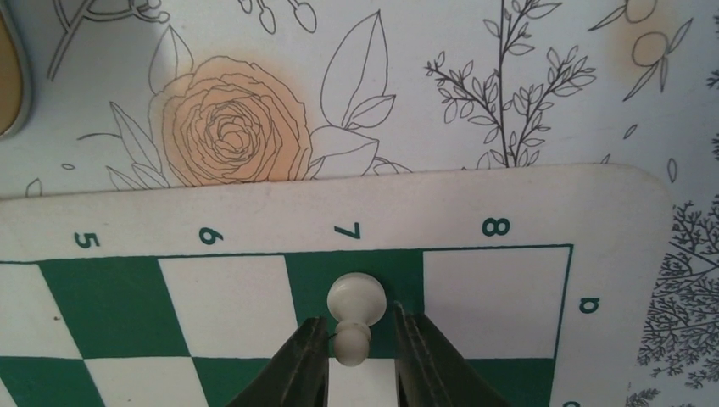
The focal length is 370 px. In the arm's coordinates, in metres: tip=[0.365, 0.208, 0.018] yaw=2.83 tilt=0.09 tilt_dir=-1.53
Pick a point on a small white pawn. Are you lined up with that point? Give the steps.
Small white pawn: at (355, 297)
Where the gripper would land: (368, 336)
Error right in the image: about -0.003 m
Error up in the image: about 0.010 m
Image right, in the arm's axes = (cos(yaw), sin(yaw)) = (cos(2.83), sin(2.83)) = (-0.952, 0.307)
Image up, in the arm's axes = (-sin(yaw), cos(yaw)) = (-0.307, -0.952)
Move = error right * image right + error up * image up = -0.003 * (-0.952, 0.307) + 0.010 * (-0.307, -0.952) = (0.000, -0.010) m
New position = tip + move = (0.365, 0.208) + (0.000, -0.010) = (0.365, 0.198) m
Distance to move = sqrt(0.000^2 + (-0.010)^2) = 0.010 m
Lined up (within 0.02 m)? 0.010 < 0.02, so yes
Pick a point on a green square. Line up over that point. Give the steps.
Green square: at (111, 294)
Where the gripper would land: (368, 336)
Error right in the image: about -0.077 m
Error up in the image: about 0.005 m
Image right, in the arm's axes = (cos(yaw), sin(yaw)) = (cos(2.83), sin(2.83)) = (-0.952, 0.307)
Image up, in the arm's axes = (-sin(yaw), cos(yaw)) = (-0.307, -0.952)
Move = error right * image right + error up * image up = -0.077 * (-0.952, 0.307) + 0.005 * (-0.307, -0.952) = (0.072, -0.028) m
New position = tip + move = (0.365, 0.208) + (0.072, -0.028) = (0.437, 0.180) m
Distance to move = sqrt(0.072^2 + (-0.028)^2) = 0.077 m
Lined up already (within 0.02 m)? 0.077 >= 0.02, so no
